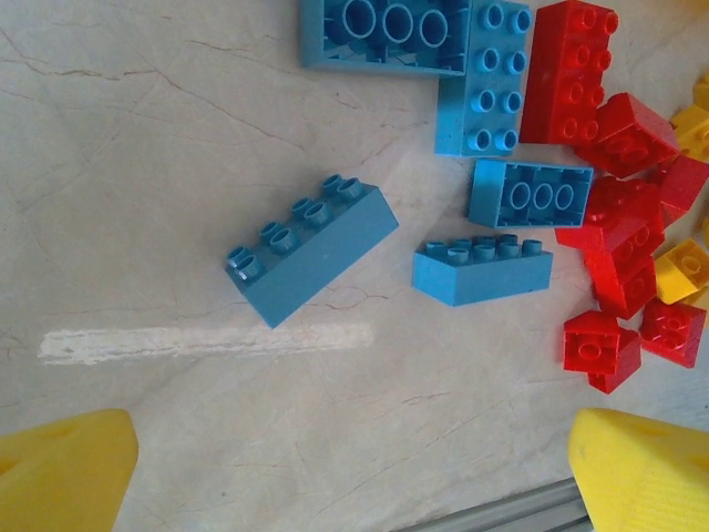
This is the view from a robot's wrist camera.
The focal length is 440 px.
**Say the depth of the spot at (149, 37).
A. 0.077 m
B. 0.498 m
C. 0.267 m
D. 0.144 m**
D.

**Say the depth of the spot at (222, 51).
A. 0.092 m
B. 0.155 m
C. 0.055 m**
B.

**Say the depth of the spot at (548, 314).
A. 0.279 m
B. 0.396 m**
A.

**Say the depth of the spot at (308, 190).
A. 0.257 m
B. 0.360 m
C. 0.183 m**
C.

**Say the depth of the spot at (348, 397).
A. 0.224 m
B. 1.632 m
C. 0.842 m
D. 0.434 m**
A.

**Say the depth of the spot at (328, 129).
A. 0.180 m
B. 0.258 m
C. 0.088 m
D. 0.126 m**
A.

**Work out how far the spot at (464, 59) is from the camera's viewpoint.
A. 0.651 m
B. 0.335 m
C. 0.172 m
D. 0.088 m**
C.

